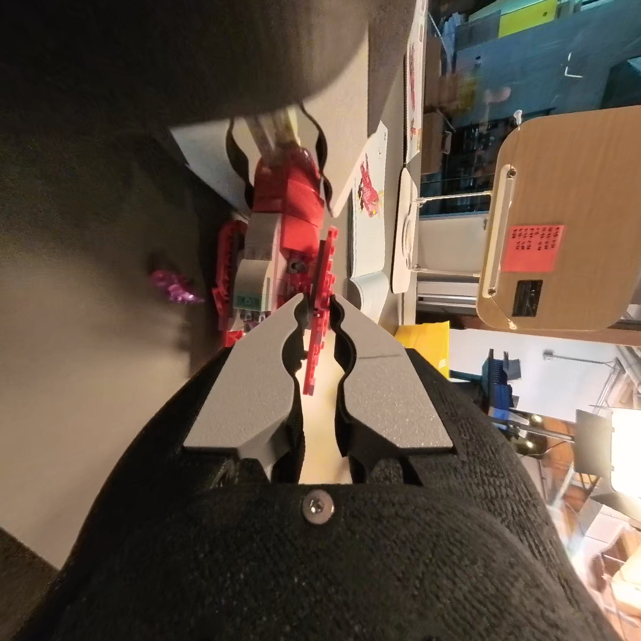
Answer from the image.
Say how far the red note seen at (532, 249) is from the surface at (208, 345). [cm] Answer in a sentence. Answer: From the red note seen at (532, 249) to the surface at (208, 345) it is 54.9cm.
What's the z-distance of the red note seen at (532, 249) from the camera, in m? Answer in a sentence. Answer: The camera is separated from the red note seen at (532, 249) by 0.466m.
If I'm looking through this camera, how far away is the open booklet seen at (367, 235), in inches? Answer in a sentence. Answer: The open booklet seen at (367, 235) appears at a camera distance of 14.1in.
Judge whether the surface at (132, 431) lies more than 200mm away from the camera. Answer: No
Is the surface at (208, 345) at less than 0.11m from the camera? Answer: No
